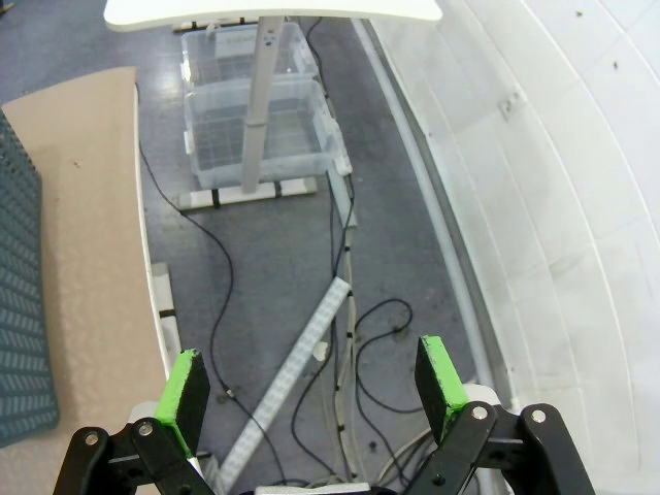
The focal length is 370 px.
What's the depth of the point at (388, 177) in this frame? roughly 149cm
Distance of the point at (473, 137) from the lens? roughly 124cm
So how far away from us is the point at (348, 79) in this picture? roughly 162cm
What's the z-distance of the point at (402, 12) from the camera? roughly 54cm
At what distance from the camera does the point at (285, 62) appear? roughly 155cm
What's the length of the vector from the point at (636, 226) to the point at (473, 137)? roughly 69cm
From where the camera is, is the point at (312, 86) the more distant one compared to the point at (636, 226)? yes
